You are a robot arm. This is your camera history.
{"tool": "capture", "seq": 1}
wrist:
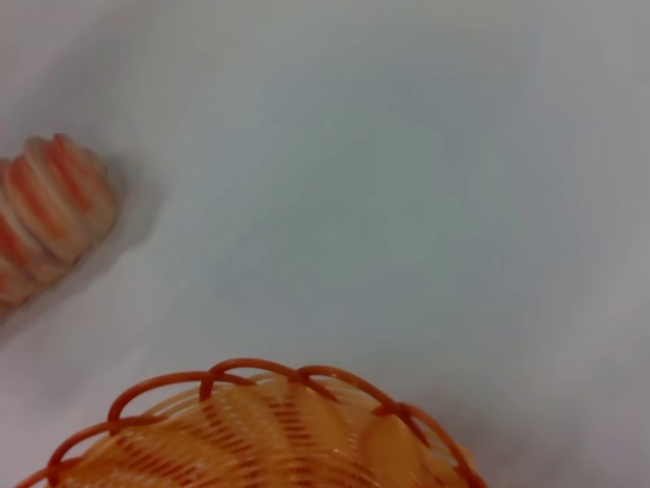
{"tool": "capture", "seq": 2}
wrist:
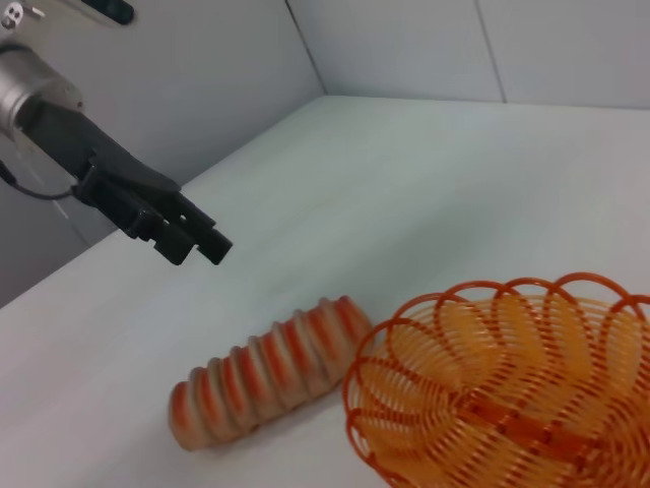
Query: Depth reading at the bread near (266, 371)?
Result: Its depth is about 38.3 cm.
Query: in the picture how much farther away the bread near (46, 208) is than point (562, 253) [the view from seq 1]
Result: I'd say 5.0 cm.
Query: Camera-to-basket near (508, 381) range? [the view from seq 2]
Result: The basket near (508, 381) sits about 32.9 cm away.
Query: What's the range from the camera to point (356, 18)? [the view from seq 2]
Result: 77.3 cm, roughly.
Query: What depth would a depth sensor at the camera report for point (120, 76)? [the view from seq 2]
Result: About 84.0 cm.
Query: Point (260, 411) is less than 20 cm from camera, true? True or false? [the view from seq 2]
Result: False
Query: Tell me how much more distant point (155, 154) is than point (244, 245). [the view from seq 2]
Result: Point (155, 154) is 25.9 cm farther back.
